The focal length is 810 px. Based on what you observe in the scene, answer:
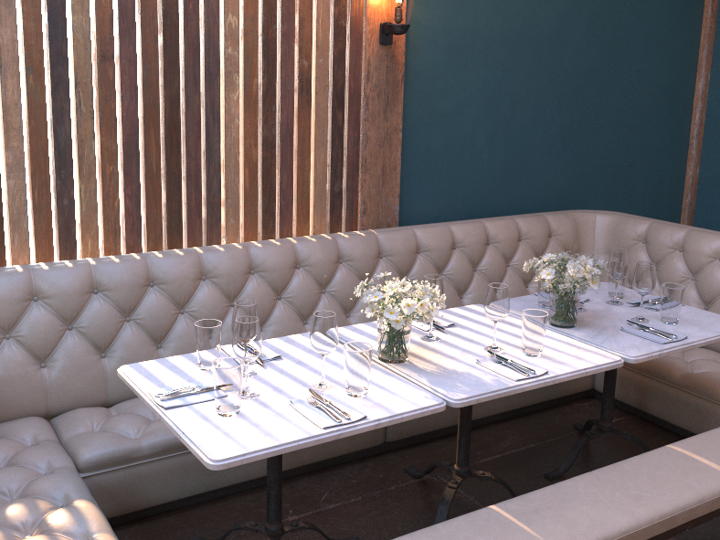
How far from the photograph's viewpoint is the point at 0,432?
3.02 meters

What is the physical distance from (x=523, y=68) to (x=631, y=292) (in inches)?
61.7

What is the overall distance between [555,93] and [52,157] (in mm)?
2958

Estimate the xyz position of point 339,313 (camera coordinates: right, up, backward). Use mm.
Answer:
(-100, -211, -3913)

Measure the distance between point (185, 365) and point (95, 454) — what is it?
0.51 metres

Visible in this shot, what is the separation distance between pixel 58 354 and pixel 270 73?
1.58 metres

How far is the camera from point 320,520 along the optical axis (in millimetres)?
3086

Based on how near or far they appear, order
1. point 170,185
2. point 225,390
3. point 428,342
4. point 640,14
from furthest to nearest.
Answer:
point 640,14
point 170,185
point 428,342
point 225,390

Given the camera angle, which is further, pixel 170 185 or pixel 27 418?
pixel 170 185

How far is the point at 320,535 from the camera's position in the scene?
2987 millimetres

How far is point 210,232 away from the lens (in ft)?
12.4

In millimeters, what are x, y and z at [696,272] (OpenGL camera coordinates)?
(1789, -13, -4358)

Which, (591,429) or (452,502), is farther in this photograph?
(591,429)

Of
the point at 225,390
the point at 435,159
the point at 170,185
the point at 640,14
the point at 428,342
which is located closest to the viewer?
the point at 225,390

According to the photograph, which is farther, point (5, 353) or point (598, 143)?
point (598, 143)

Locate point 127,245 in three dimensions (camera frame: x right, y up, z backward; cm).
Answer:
(-104, 11, -357)

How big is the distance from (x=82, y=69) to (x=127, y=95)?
0.21 meters

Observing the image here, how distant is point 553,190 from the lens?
16.5ft

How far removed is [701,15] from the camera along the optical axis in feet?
17.8

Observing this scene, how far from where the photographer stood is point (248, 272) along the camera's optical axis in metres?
3.69

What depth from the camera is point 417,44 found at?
423 cm

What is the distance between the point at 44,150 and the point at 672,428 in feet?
10.3

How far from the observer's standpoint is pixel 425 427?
3698 mm
